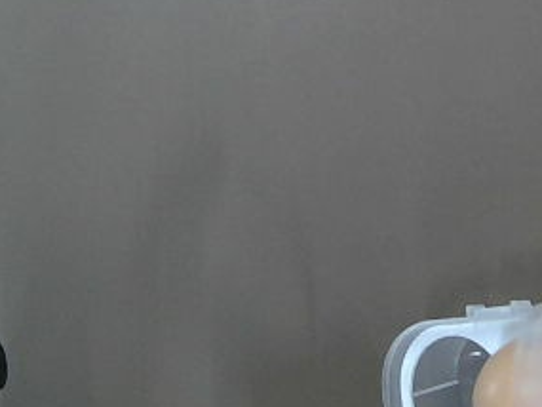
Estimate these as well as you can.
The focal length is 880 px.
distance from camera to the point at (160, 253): 50 centimetres
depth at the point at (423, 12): 36 centimetres
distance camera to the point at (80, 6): 59 centimetres
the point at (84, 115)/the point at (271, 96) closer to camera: the point at (271, 96)
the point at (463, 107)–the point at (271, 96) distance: 12 centimetres
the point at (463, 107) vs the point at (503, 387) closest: the point at (503, 387)
